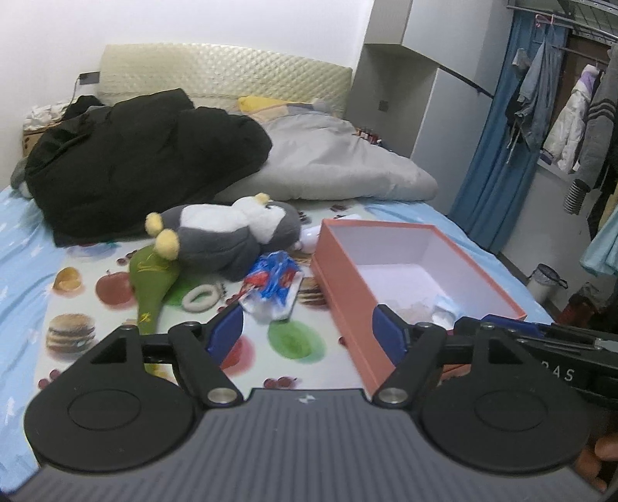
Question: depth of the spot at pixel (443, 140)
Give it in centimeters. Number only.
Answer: 199.6

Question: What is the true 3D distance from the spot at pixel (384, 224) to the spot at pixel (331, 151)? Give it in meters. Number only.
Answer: 0.563

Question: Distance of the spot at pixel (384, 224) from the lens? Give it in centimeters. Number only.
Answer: 63.5

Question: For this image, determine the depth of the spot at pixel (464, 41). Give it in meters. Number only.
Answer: 1.507

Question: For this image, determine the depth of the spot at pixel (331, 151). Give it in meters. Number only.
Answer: 1.094

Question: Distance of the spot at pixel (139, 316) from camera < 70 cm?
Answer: yes

